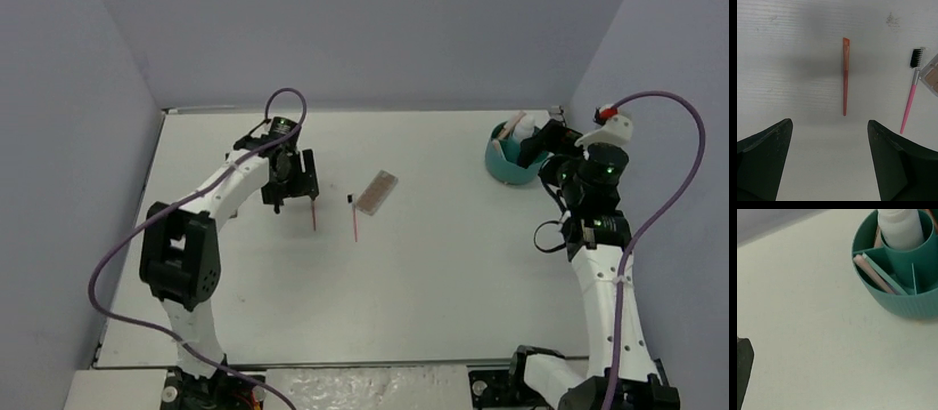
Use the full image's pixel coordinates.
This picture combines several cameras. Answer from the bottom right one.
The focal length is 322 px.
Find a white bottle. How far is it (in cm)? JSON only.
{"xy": [899, 216], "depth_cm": 32.2}
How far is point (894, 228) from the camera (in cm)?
33.4
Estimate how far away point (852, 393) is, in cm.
42.4
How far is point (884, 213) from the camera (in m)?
0.323
